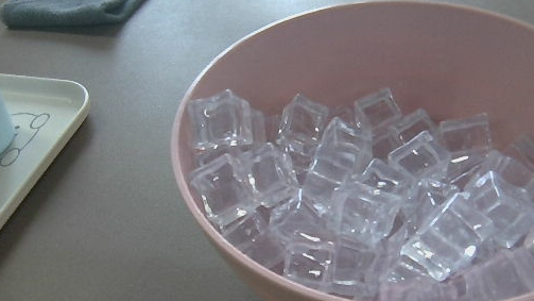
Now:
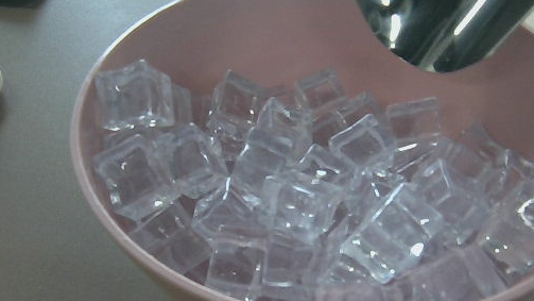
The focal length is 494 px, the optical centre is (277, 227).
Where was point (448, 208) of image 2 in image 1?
[498, 215]
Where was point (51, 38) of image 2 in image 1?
[129, 64]
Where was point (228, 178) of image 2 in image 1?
[300, 189]
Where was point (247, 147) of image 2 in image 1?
[316, 162]
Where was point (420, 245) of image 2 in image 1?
[473, 247]
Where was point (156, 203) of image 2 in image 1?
[239, 212]
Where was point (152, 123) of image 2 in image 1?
[233, 143]
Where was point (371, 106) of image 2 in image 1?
[425, 123]
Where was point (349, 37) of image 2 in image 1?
[404, 59]
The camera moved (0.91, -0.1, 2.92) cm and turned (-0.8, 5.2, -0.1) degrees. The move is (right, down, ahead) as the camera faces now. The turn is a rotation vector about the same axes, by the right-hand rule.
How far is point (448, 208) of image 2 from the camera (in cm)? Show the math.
In image 1: (498, 215)
Lens distortion: small
Without the rotation = (498, 215) rotated by (0.8, -5.2, 0.1) degrees = (446, 209)
Disparity in x = 446 - 448 = -2 px, too small to triangulate
Estimated depth ≈ 17.3 cm
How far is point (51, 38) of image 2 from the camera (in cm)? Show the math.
In image 1: (129, 64)
Lens distortion: small
Without the rotation = (129, 64) rotated by (0.8, -5.2, 0.1) degrees = (78, 51)
Disparity in x = 78 - 51 = 27 px
Pixels from centre = 78 - 277 = -199 px
Depth = (focal length * move right - pixels from centre * move ahead) / disparity = (494 * 0.91 - (-199) * 2.92) / 27 = (449.54 - (-581.08)) / 27 = 1030.62 / 27 = 38.2 cm
